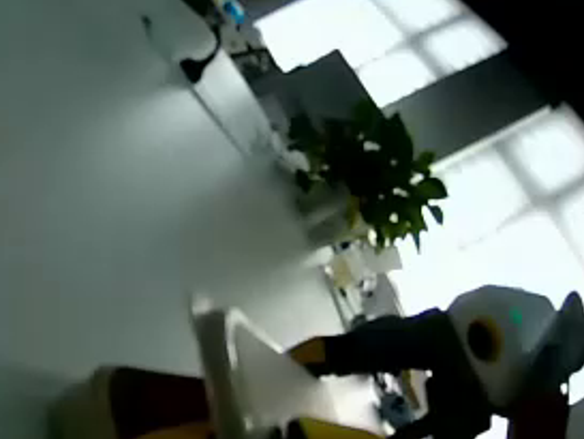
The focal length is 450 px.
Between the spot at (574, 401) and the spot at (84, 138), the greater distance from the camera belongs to the spot at (574, 401).
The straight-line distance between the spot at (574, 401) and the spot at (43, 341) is nine feet.
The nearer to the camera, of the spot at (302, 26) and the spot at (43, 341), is the spot at (43, 341).
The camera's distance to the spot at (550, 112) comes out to nine feet.
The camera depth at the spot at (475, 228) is nine feet.
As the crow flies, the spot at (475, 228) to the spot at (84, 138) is nine feet.
